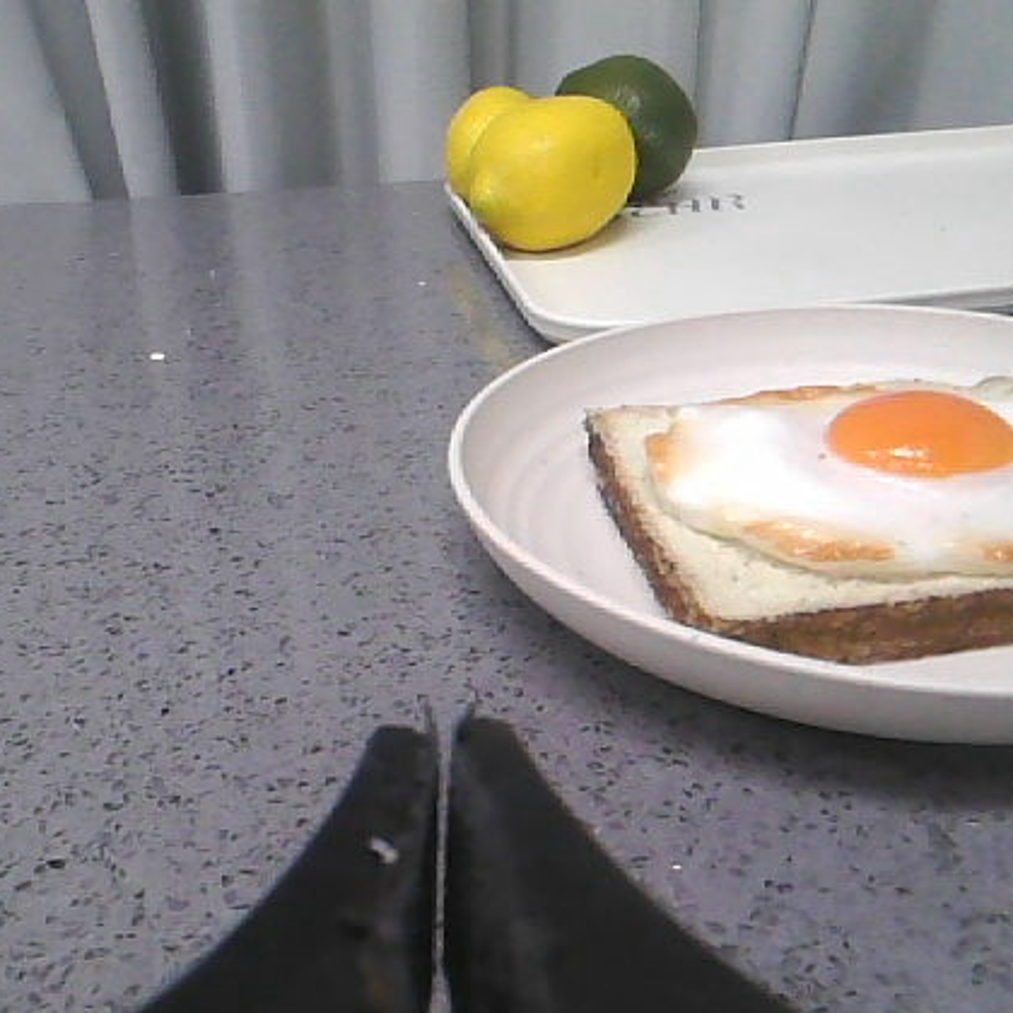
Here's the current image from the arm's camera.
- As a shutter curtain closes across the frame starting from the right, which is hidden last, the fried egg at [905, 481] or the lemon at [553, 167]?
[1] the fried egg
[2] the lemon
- [2]
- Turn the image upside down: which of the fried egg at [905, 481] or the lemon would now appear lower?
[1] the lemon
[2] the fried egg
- [1]
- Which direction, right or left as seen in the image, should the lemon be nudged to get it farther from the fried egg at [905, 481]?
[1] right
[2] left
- [2]
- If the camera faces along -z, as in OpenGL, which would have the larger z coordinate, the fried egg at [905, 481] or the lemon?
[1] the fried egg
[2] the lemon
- [1]
